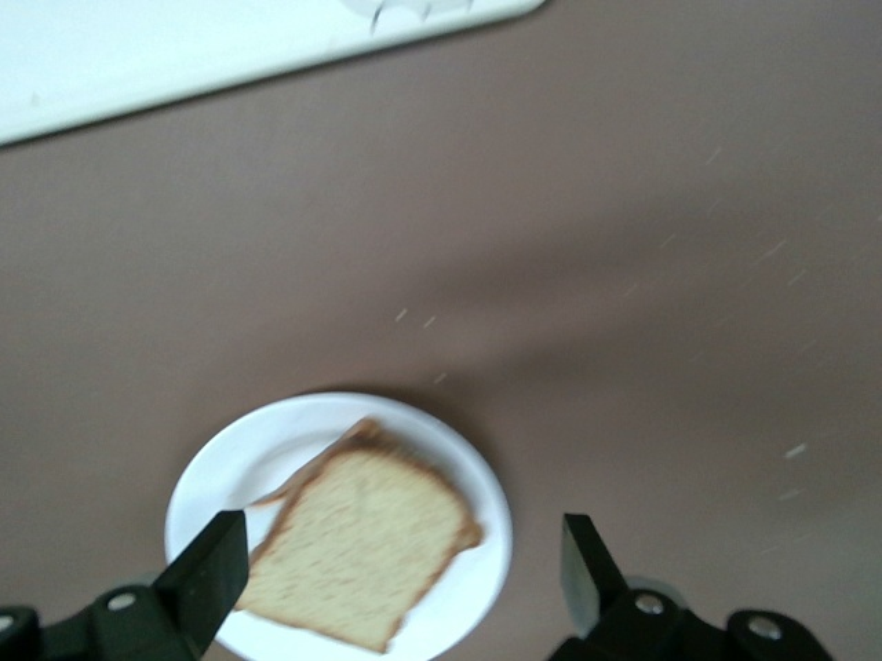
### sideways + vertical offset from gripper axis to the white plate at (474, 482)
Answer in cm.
3.2 right, 5.7 down

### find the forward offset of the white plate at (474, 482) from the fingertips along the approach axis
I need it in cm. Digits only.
17.3

